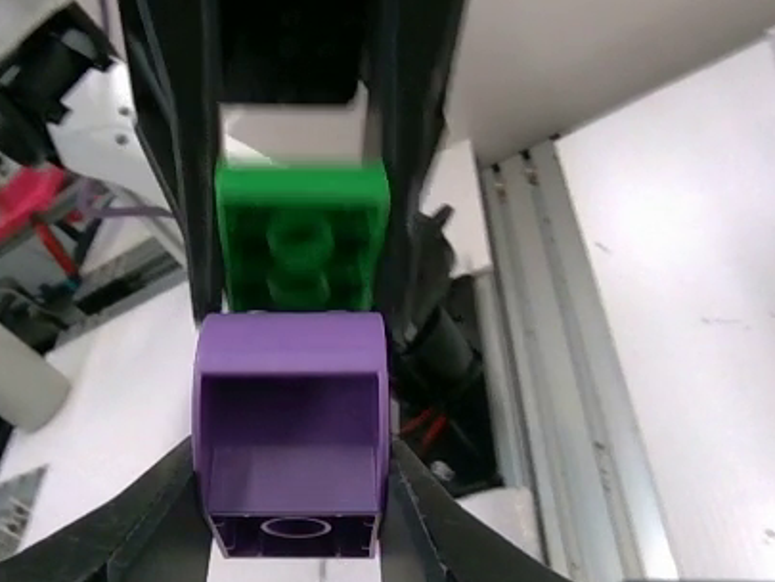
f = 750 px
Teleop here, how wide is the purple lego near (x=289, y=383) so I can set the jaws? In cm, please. 3.2 centimeters
